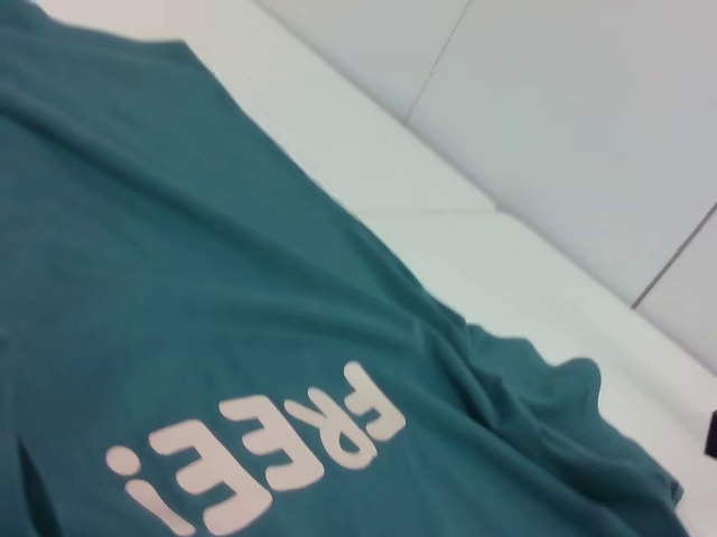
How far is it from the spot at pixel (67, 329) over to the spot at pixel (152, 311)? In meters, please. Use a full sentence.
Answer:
The 3D distance between the spot at pixel (67, 329) and the spot at pixel (152, 311) comes to 0.046 m.
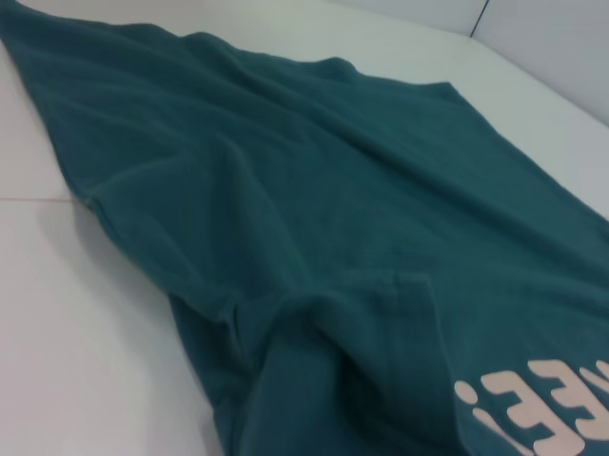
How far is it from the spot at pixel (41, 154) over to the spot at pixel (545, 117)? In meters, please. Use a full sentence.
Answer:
The 3D distance between the spot at pixel (41, 154) and the spot at pixel (545, 117) comes to 0.694 m.
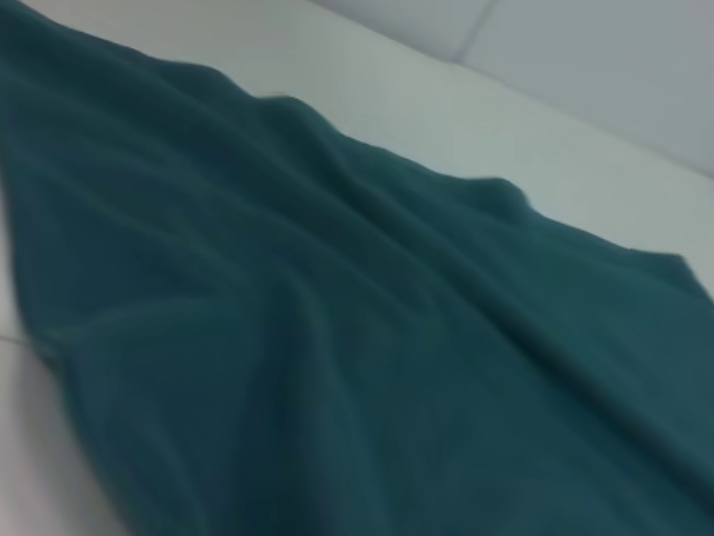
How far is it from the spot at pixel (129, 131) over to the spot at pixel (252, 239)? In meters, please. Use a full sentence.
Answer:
The 3D distance between the spot at pixel (129, 131) and the spot at pixel (252, 239) comes to 0.081 m.
